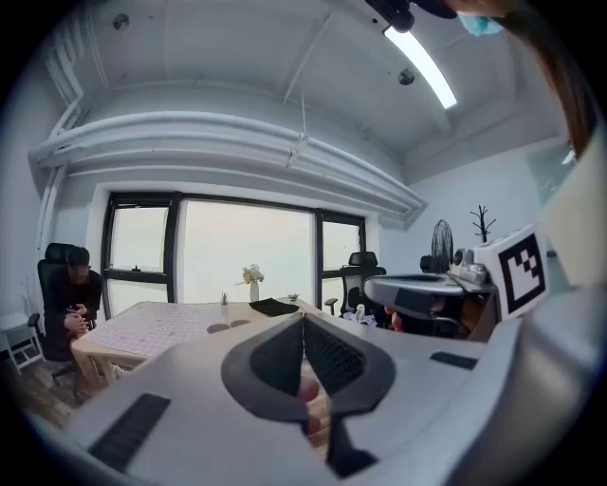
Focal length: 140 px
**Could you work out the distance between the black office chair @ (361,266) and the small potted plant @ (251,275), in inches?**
approx. 49.3 inches

